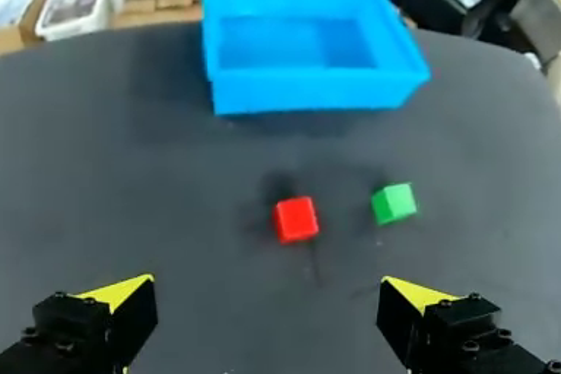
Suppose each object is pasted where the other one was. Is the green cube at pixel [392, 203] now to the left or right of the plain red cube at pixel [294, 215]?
left
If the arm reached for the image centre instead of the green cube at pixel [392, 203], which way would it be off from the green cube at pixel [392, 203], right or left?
left
